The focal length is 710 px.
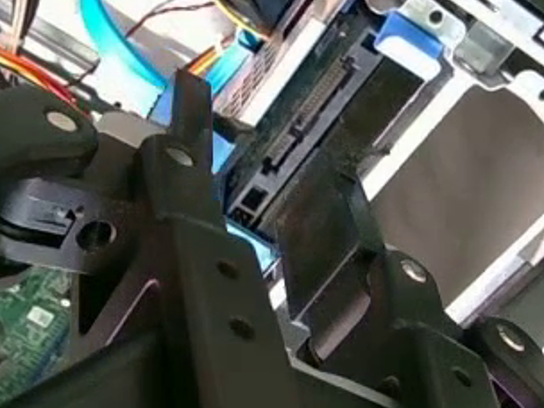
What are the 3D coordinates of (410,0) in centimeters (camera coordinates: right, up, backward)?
(3.3, 4.9, -17.4)

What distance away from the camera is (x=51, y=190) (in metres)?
0.102

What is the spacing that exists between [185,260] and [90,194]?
2.7cm

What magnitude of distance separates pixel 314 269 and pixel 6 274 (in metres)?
0.057

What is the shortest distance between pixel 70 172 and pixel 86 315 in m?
0.023

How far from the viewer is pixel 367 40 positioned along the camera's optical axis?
0.611 ft

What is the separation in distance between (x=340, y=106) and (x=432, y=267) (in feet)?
0.356

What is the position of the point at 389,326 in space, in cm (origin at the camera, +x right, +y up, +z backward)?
(1.7, -1.8, -10.8)

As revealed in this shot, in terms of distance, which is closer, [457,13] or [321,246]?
[321,246]

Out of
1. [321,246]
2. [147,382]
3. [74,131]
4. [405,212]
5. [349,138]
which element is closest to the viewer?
[147,382]

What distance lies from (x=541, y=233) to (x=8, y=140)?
0.150 meters

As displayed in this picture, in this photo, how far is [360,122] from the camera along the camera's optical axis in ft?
0.644

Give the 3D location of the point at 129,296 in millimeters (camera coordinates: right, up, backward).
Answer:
(-20, -13, -98)

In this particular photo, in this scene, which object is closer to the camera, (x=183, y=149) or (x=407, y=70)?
(x=183, y=149)

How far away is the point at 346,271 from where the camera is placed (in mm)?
127

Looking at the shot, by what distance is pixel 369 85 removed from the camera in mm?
191

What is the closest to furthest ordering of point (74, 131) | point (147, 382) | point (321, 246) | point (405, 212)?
point (147, 382), point (74, 131), point (321, 246), point (405, 212)

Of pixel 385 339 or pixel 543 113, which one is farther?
pixel 543 113

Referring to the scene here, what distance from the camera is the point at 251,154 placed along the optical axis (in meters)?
0.206

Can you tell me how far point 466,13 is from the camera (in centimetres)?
18.1

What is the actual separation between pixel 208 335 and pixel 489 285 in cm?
14.6

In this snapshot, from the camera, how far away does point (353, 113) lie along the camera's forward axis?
19.5 centimetres

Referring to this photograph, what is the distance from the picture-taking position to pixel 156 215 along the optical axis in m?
0.097
